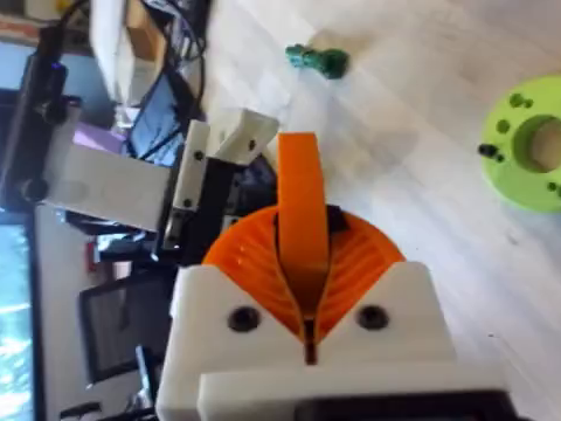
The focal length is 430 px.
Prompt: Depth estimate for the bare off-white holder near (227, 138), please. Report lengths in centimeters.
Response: 33.4 centimeters

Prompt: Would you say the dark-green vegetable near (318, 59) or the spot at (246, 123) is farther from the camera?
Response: the dark-green vegetable near (318, 59)

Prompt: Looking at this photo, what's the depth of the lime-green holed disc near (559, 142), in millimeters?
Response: 280 millimeters

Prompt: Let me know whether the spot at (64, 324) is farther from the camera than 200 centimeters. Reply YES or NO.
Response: YES

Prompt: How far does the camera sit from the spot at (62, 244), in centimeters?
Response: 316.0 centimeters

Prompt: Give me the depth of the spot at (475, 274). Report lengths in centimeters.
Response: 33.4 centimeters

